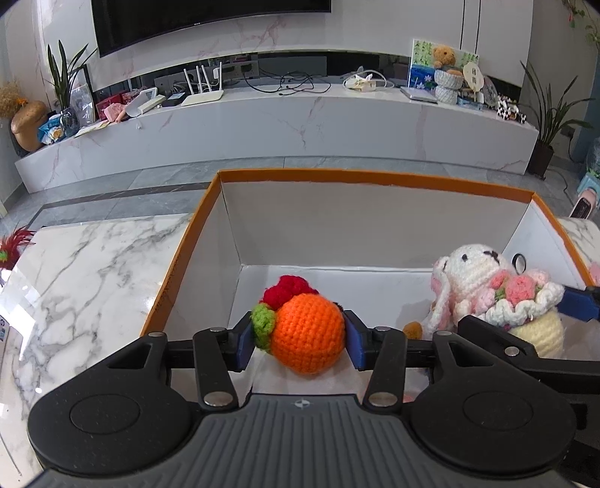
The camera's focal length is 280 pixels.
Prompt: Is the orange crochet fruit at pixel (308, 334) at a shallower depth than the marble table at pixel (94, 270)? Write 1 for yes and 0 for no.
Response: 1

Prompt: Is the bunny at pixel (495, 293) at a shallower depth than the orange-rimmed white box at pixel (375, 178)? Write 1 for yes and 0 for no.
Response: 1

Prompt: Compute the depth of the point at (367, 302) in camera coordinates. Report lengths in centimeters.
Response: 25.5cm.

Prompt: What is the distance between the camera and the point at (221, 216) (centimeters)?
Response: 22.3cm.

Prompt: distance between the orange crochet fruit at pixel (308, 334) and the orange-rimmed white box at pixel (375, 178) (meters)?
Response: 0.137m.

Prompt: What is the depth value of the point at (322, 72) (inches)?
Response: 48.6in.

